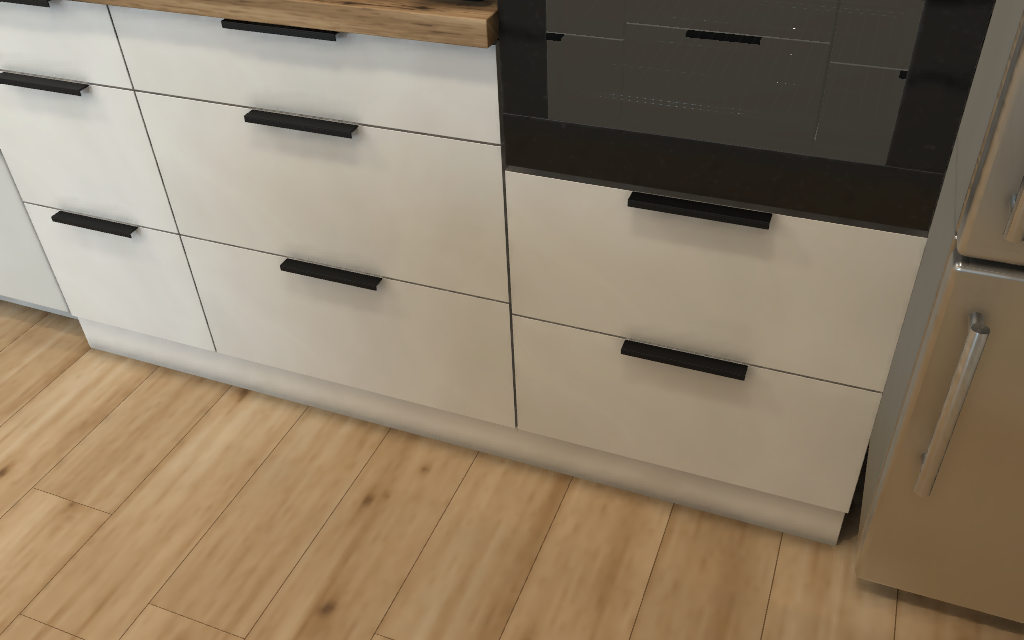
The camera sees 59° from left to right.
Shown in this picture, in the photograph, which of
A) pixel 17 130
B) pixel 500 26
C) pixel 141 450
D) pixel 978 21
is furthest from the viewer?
pixel 141 450

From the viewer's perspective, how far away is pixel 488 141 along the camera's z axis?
53.43 inches

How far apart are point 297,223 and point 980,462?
1156mm

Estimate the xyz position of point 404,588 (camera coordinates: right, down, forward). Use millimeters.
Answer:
(-187, 466, 1572)

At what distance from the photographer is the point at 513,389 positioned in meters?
1.659

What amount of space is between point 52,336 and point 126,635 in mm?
936

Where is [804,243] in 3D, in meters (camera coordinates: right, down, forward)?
(0.408, -0.107, 1.261)

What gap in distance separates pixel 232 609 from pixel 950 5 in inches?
55.01

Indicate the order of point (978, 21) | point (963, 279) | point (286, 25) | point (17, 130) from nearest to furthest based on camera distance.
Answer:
point (978, 21) → point (963, 279) → point (286, 25) → point (17, 130)

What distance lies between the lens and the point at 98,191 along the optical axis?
5.793 ft

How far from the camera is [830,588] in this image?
5.047ft

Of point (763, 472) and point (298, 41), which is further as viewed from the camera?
point (763, 472)

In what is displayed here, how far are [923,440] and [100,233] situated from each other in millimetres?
1566

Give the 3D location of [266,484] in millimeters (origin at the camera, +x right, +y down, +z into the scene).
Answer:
(-481, 322, 1774)

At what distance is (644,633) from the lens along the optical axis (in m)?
1.485

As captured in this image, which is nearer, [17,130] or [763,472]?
[763,472]

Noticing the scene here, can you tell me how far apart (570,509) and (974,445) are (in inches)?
28.07

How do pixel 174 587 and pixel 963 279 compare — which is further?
pixel 174 587

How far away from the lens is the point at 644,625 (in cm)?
149.7

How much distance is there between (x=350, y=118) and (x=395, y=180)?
0.120 m

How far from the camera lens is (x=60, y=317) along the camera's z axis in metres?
2.233

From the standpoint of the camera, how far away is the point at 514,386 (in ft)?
5.443

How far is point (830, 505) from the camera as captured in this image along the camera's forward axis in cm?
153.5
